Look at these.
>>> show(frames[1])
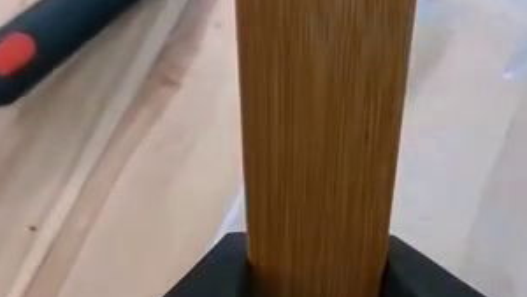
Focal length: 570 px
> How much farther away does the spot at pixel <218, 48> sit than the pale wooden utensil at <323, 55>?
The depth of the spot at pixel <218, 48> exceeds that of the pale wooden utensil at <323, 55> by 21.9 centimetres.
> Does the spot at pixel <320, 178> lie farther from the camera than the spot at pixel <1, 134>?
No
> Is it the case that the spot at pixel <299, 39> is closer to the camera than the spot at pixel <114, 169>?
Yes
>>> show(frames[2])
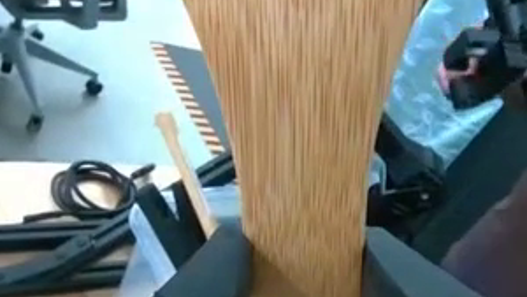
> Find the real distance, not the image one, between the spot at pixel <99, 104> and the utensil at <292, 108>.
Measured point to point, the spot at pixel <99, 104> and the utensil at <292, 108> are 198.5 centimetres apart.
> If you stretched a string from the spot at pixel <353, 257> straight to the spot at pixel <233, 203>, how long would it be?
From the spot at pixel <353, 257> to the spot at pixel <233, 203> it is 43.0 centimetres.
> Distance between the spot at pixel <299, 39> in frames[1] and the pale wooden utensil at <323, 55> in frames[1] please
distance from the spot at pixel <299, 39> in frames[1] to the pale wooden utensil at <323, 55> in frames[1] is roughly 0.4 centimetres
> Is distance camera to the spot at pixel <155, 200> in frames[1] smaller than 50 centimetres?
Yes
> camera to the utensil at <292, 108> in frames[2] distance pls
Relative to the camera, the utensil at <292, 108> in frames[2] sits at a depth of 8.4 centimetres.
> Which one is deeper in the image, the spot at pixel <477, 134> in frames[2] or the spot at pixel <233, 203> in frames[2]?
For the spot at pixel <233, 203> in frames[2] versus the spot at pixel <477, 134> in frames[2], the deeper object is the spot at pixel <477, 134> in frames[2].
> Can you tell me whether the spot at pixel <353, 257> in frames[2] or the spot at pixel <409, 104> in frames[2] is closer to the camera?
From the camera's viewpoint, the closer of the spot at pixel <353, 257> in frames[2] and the spot at pixel <409, 104> in frames[2] is the spot at pixel <353, 257> in frames[2].
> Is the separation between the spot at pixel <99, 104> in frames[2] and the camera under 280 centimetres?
Yes
